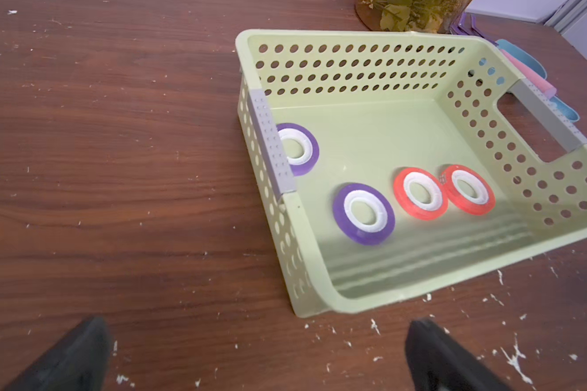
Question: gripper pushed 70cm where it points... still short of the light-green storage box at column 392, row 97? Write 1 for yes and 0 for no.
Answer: 0

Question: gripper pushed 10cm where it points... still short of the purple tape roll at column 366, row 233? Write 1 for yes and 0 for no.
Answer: 1

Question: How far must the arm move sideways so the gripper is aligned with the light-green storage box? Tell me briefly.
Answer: 16.8cm to the right, approximately.

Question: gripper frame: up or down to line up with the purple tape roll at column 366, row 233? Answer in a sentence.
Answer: Move the gripper down.

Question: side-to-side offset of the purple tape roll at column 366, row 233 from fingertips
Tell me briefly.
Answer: 9.1cm to the right, roughly.

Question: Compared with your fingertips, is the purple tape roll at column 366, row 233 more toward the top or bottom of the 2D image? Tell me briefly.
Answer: The purple tape roll at column 366, row 233 is closer to the top edge than the fingertips.

